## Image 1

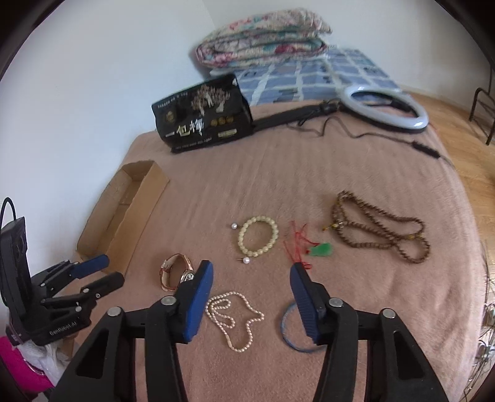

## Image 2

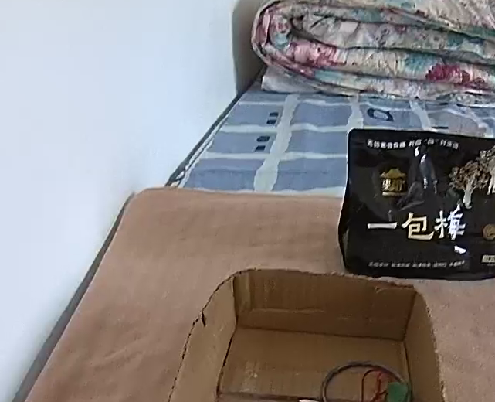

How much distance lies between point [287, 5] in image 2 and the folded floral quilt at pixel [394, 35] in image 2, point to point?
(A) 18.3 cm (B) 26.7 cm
B
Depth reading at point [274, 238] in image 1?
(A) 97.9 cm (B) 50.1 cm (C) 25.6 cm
C
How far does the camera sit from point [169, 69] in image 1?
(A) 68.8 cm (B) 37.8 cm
A
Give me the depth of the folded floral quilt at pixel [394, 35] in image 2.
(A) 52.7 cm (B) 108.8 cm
B
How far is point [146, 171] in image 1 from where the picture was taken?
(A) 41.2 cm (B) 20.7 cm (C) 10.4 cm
A
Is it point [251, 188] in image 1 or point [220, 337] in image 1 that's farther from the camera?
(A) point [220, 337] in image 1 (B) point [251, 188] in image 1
B
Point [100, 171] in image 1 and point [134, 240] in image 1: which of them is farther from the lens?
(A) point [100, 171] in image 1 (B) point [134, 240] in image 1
A
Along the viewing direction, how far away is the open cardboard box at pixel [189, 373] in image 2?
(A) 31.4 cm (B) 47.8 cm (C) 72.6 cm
A
